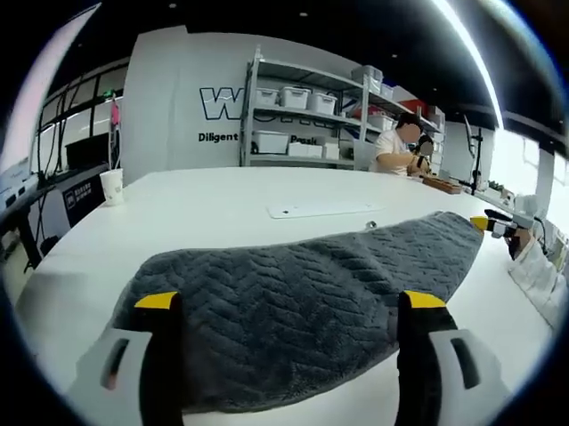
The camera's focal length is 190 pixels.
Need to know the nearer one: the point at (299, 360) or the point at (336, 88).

The point at (299, 360)

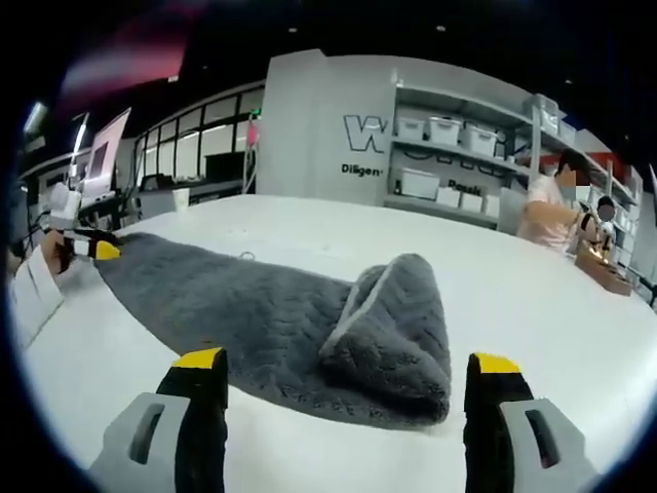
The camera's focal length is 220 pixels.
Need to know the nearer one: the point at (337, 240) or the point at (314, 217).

The point at (337, 240)

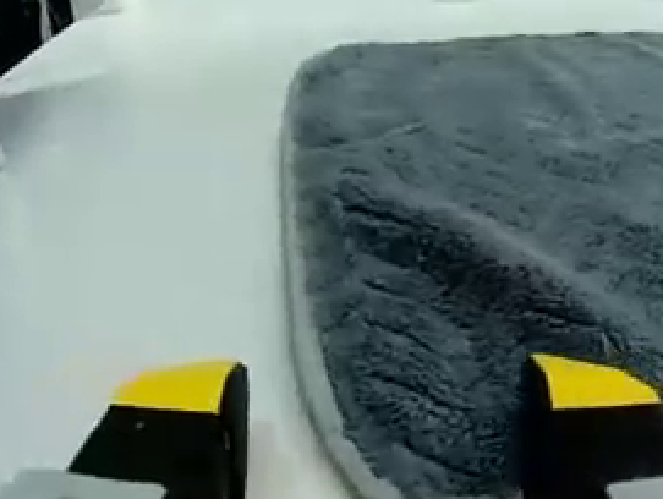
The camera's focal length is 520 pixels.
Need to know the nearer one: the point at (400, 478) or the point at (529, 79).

The point at (400, 478)

